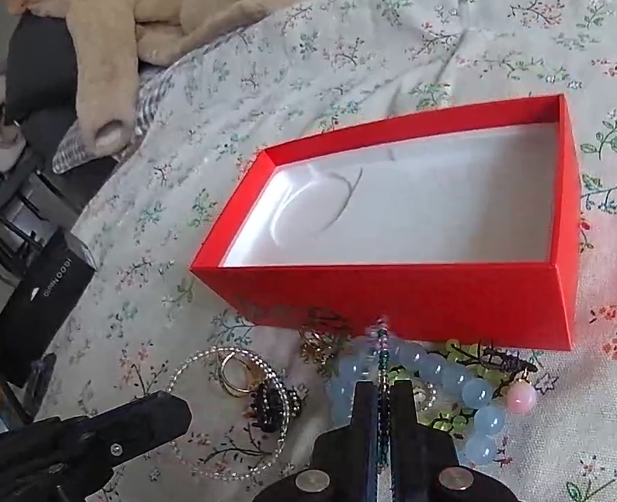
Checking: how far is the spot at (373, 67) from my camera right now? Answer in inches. roughly 16.7 inches
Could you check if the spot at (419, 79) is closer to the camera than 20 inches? yes
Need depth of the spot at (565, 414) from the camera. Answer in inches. roughly 5.0 inches
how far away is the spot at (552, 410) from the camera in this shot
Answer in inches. roughly 5.2 inches
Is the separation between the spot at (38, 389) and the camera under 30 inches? yes
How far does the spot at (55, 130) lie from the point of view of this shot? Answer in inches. roughly 50.8 inches
